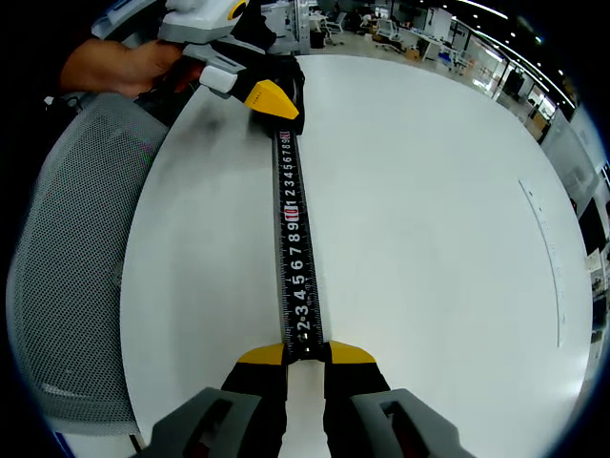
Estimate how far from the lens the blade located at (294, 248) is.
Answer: Roughly 5.0 inches.
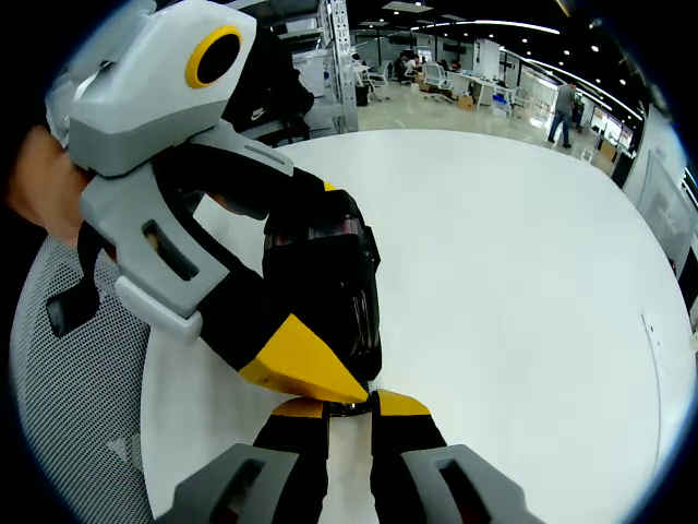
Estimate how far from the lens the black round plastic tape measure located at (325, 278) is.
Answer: Roughly 3.7 inches.
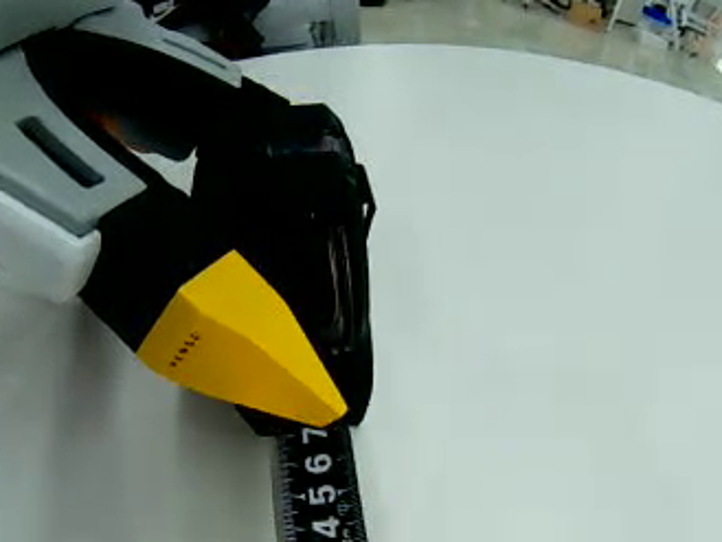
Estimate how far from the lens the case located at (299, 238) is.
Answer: Roughly 4.8 inches.
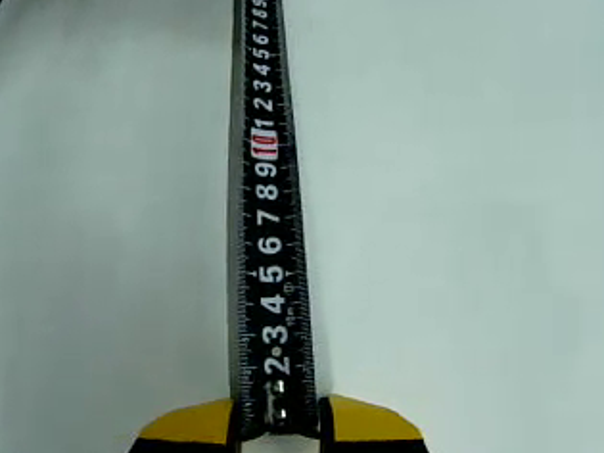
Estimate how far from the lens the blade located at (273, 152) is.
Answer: Roughly 5.5 inches.
